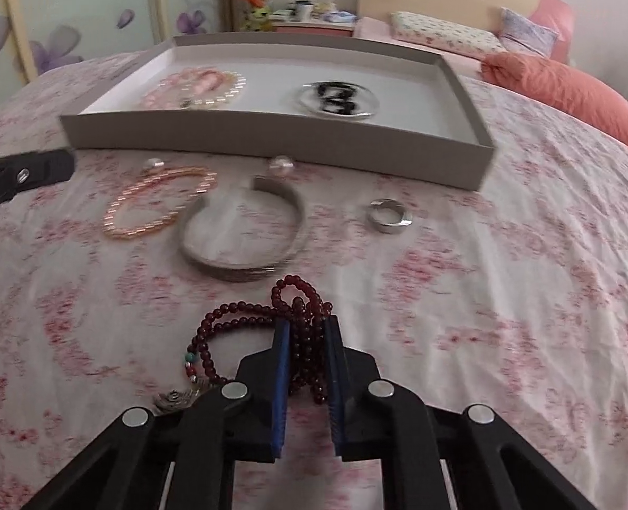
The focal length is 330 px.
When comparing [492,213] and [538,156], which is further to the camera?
[538,156]

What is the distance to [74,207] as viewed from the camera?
0.563 ft

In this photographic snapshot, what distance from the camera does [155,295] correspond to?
138 millimetres

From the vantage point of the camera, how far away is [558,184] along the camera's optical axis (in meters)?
0.21

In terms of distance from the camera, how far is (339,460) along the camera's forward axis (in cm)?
10.0

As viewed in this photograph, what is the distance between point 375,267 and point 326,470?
0.310 feet

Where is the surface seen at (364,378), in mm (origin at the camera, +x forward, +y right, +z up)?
(81, 13, -33)

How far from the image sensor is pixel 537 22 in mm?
1331

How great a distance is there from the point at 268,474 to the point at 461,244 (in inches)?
5.75

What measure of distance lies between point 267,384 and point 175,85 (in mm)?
295

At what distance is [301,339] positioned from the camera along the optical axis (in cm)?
11.4

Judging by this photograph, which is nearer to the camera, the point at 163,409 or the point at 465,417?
the point at 465,417

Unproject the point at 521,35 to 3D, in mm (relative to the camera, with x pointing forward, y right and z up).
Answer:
(1368, 1310, 1358)

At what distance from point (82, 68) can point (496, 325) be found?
63.7 cm

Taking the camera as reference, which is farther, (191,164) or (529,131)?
(529,131)

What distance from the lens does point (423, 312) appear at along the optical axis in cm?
14.0

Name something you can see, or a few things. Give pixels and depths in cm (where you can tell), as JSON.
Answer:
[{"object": "silver cuff", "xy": [244, 241], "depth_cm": 16.1}, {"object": "dark red bead string", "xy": [254, 319]}, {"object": "floral bedspread", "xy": [519, 325], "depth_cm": 13.6}]

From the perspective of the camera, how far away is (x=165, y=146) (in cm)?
20.3
